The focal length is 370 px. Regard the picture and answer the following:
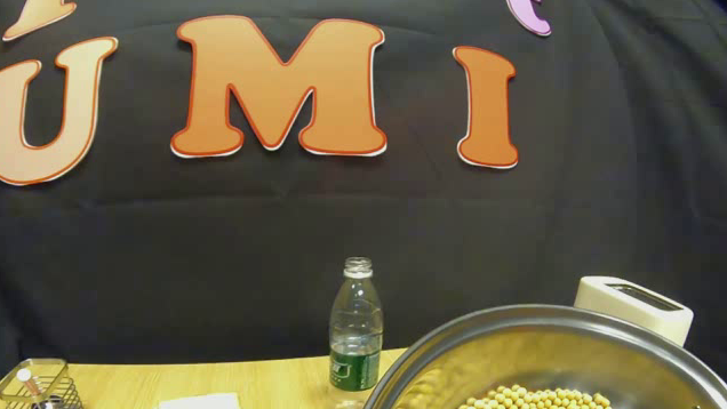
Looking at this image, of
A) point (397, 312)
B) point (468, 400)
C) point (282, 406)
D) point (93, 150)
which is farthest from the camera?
point (397, 312)

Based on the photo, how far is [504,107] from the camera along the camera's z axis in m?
0.74

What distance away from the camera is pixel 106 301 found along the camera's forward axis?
21.12 inches

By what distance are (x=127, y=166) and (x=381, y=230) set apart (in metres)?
0.47

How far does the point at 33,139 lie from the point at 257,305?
1.881 feet

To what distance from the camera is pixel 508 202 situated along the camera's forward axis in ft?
2.48

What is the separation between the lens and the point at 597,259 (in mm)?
864

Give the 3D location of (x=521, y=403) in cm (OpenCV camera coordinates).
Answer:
(11.1, 13.6, 18.9)

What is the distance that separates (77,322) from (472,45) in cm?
104.3

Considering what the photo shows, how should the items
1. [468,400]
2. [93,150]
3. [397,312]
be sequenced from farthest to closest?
[397,312] → [93,150] → [468,400]

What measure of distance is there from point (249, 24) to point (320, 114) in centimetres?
23.5

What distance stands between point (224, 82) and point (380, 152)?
0.31m

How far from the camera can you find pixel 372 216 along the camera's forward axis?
670mm

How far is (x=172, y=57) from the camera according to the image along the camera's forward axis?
53.4 centimetres

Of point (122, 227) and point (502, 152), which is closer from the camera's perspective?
point (122, 227)

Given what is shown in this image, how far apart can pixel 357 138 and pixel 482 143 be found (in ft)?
0.88

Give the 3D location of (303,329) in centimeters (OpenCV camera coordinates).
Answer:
(-11.1, 26.7, 64.5)

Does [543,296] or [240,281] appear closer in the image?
[240,281]

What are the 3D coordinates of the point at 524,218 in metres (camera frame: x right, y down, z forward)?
(0.361, 0.018, 0.771)

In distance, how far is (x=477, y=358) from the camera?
0.19m

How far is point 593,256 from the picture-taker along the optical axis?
2.812 ft

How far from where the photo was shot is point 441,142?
0.70 metres
